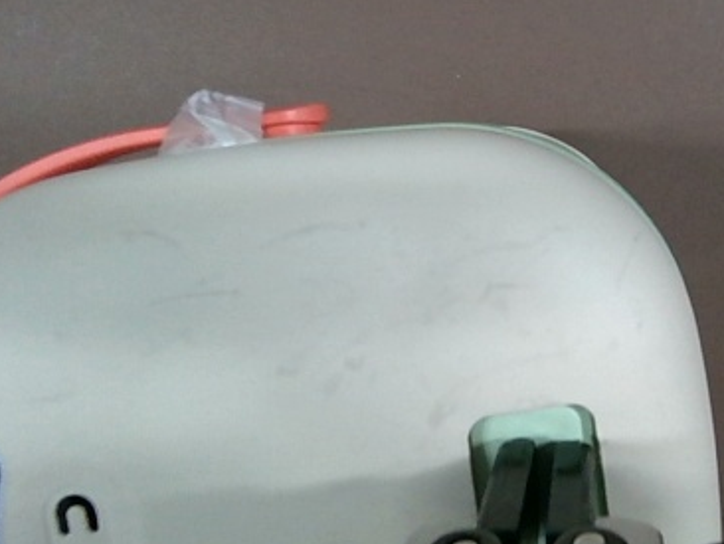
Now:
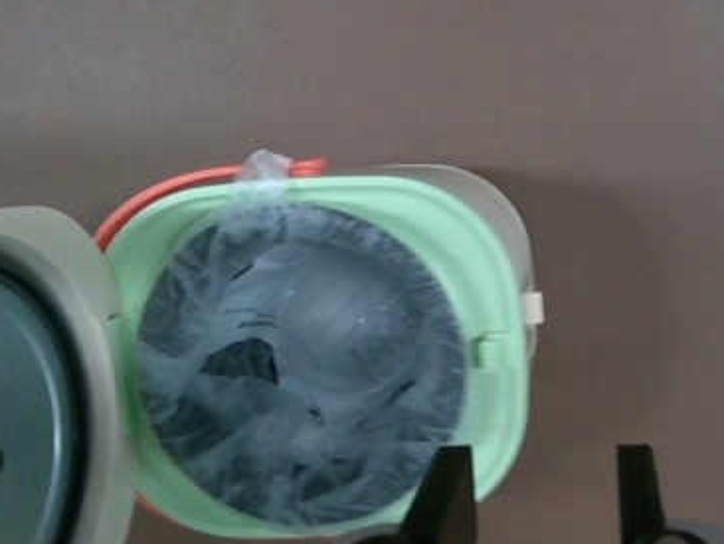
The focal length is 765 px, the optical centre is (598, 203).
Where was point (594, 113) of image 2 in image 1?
[713, 38]
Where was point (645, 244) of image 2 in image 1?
out of view
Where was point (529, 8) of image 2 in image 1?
out of view
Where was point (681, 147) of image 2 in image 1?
out of view
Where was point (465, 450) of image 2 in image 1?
on the gripper
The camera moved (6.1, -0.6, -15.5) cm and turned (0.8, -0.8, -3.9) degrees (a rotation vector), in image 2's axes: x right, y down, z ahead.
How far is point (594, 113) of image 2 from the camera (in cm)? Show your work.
Same point in image 1: (713, 38)
Lens distortion: small
With the camera's turn undone = (713, 38) rotated by (-0.8, 0.8, 3.9) degrees = (734, 57)
Parallax in x = 734 − 594 = 140 px
Pixels from centre = 734 − 598 = 136 px
Depth = (focal length × move right − pixels from centre × move ahead) ÷ parallax = (765 × 6.1 − 136 × (-15.5)) ÷ 140 = (4666.5 − (-2108)) ÷ 140 = 6774.5 ÷ 140 = 48.4 cm
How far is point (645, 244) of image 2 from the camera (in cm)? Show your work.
Same point in image 1: out of view, so can't triangulate
Depth by eye ≈ 49.3 cm
